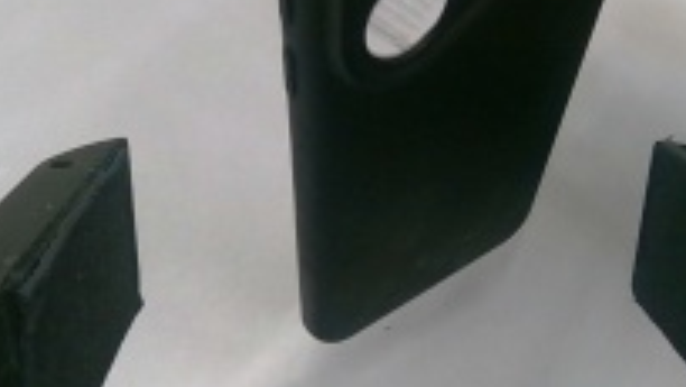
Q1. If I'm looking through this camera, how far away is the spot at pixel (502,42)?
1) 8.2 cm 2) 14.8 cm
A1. 2

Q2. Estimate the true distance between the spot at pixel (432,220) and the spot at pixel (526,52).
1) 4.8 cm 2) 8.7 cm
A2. 1

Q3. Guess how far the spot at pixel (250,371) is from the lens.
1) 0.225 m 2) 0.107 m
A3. 1

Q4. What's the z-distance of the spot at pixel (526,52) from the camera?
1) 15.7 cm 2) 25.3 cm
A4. 1

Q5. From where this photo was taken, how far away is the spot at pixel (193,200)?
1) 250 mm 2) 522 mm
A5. 1

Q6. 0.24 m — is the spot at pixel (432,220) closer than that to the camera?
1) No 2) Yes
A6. 2

